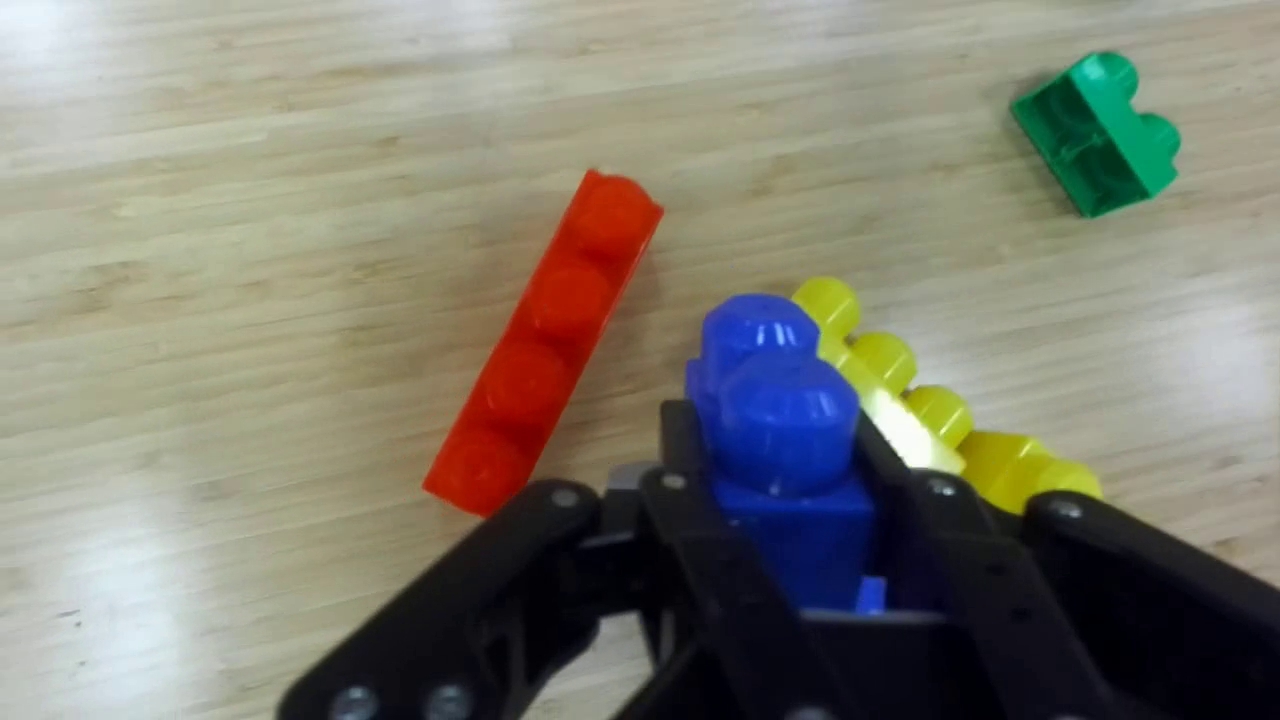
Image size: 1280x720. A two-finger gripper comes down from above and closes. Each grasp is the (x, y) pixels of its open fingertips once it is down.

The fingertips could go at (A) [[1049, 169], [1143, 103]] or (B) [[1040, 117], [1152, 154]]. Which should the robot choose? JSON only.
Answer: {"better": "A", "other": "finger_hits_object"}

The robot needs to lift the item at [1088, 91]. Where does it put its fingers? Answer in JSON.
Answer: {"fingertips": [[1045, 169], [1140, 98]]}

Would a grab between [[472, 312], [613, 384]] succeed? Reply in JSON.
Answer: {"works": true}

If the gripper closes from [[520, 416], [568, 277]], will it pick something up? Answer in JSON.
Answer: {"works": false, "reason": "too_narrow"}

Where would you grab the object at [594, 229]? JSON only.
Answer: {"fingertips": [[479, 310], [611, 377]]}

